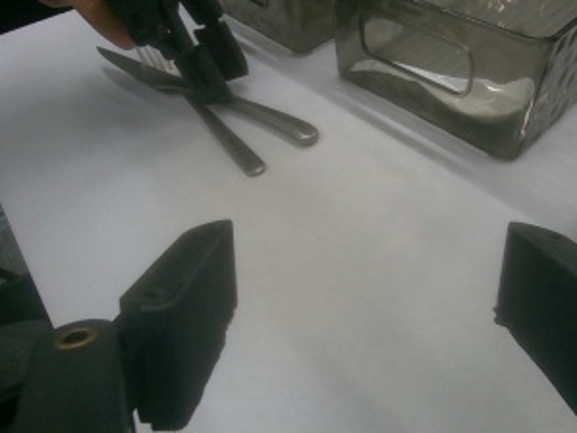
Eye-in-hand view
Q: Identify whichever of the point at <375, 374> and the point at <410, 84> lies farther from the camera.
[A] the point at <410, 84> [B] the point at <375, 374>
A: [A]
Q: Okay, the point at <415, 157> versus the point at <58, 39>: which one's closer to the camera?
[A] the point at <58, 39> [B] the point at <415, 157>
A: [B]
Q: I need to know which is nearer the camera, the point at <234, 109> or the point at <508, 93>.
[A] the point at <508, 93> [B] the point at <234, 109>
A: [A]
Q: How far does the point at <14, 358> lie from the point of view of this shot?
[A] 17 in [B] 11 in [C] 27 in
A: [B]
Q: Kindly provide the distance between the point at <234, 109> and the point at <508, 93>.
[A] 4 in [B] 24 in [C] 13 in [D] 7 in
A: [D]
